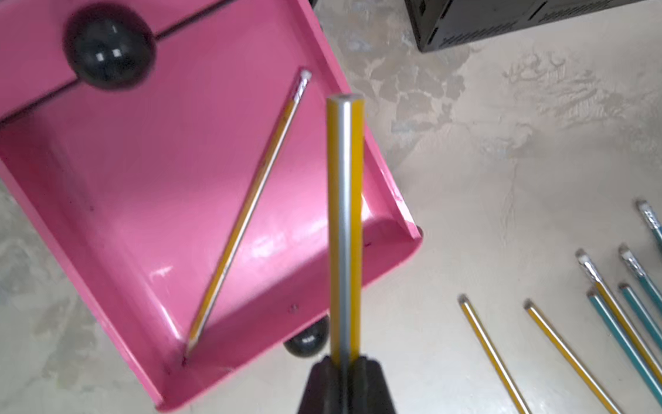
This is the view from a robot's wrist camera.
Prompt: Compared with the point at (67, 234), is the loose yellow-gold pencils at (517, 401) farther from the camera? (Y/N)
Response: Y.

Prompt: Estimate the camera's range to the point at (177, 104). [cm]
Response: 22.5 centimetres.

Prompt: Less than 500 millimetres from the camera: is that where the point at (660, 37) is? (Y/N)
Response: Y.

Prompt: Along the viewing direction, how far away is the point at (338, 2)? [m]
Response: 0.299 metres.

